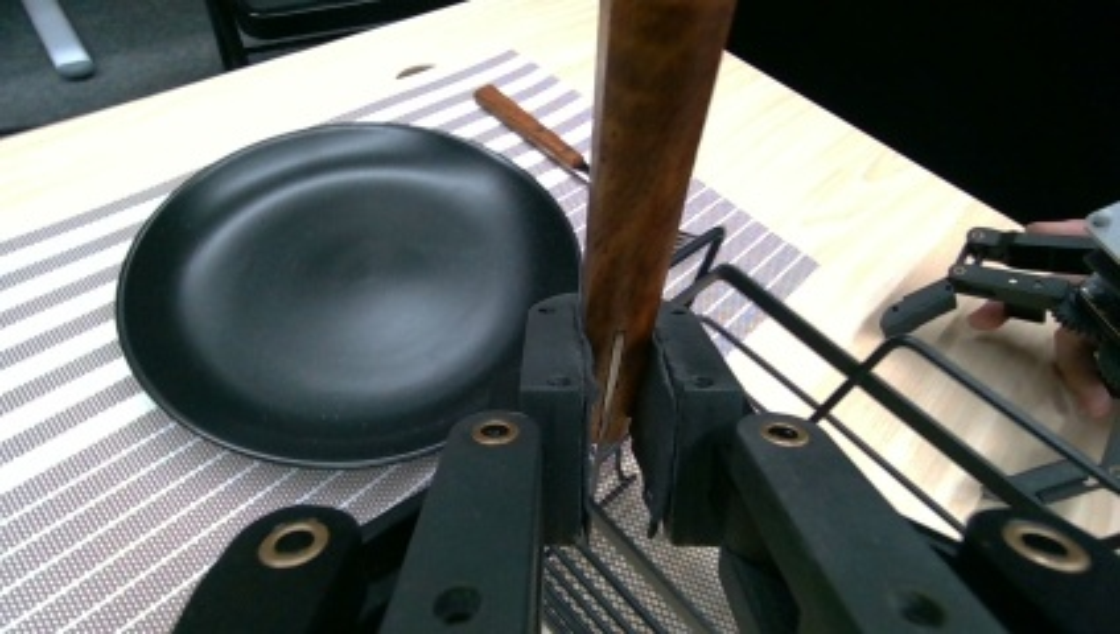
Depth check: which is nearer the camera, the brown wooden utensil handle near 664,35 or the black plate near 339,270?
the brown wooden utensil handle

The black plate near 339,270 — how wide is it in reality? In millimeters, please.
approximately 189 mm

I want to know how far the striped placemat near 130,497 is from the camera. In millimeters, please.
approximately 223 mm

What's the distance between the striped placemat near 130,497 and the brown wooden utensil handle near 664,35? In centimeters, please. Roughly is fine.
approximately 26 cm

